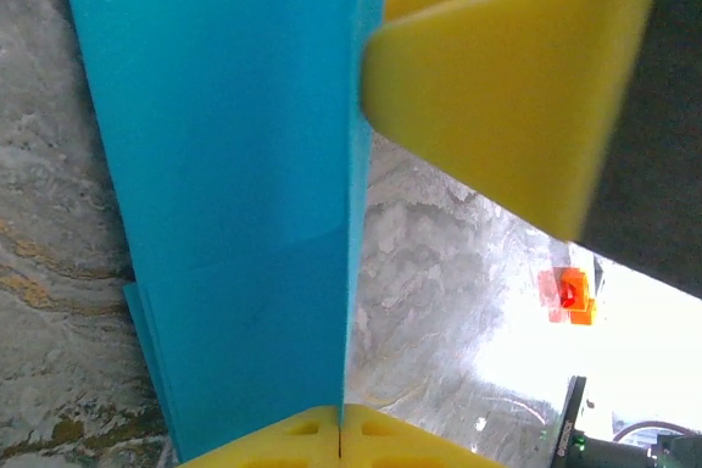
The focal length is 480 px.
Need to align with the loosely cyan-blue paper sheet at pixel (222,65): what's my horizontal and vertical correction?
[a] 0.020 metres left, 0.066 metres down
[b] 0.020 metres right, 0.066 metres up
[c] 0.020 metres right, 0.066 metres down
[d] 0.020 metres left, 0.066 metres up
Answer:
d
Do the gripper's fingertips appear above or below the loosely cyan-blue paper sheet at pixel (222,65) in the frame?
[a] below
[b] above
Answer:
a
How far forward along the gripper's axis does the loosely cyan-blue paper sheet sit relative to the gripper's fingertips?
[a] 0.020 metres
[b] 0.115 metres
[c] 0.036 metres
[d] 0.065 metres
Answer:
a
